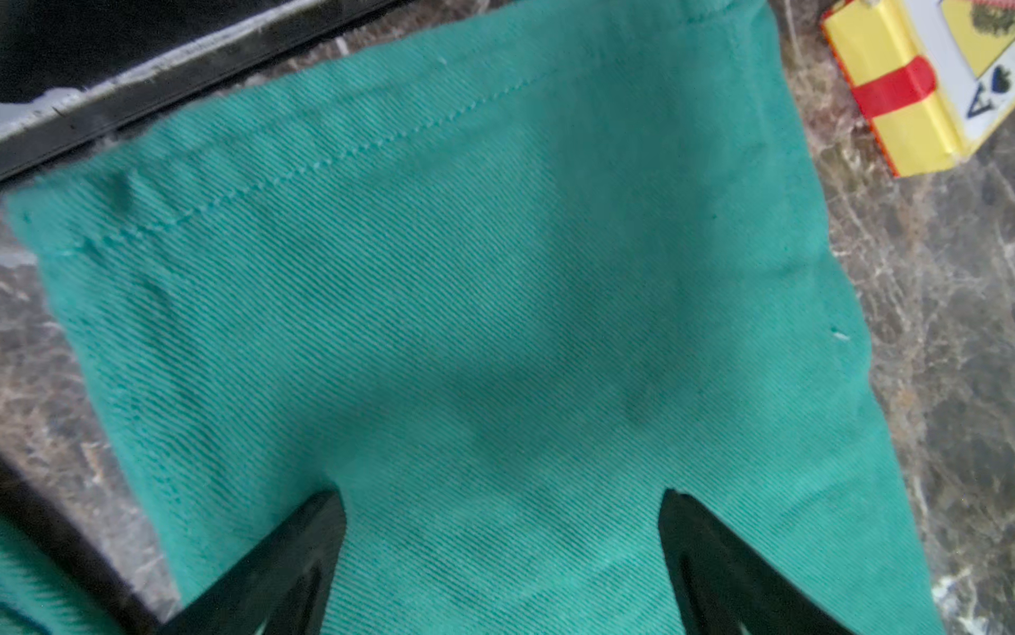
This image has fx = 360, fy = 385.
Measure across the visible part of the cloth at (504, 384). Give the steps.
Actual size ≈ 23.4 cm
Edges: (136, 494), (847, 282)
Apparent size = sqrt((847 - 136)^2 + (494 - 282)^2) = 742 px
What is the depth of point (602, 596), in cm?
11.1
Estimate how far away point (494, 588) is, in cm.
10.3
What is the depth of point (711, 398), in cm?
12.1
